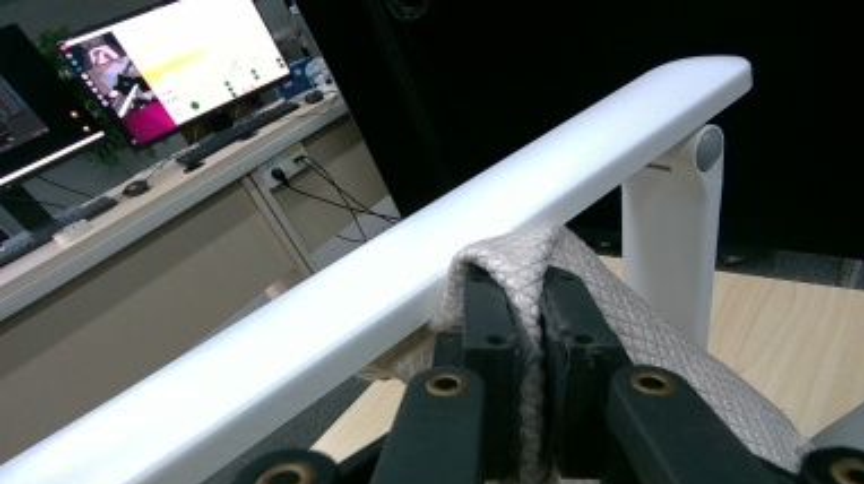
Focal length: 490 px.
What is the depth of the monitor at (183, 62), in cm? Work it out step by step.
True size ~ 59.9 cm
Endpoints: (97, 102), (266, 24)
Size in the image = sqrt((266 - 97)**2 + (102 - 24)**2) = 186 px
Depth = focal length * true size / size in the image = 490 * 59.9 / 186 = 157.8 cm
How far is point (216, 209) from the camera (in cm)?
145.1
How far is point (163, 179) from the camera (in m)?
1.480
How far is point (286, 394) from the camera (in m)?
0.089
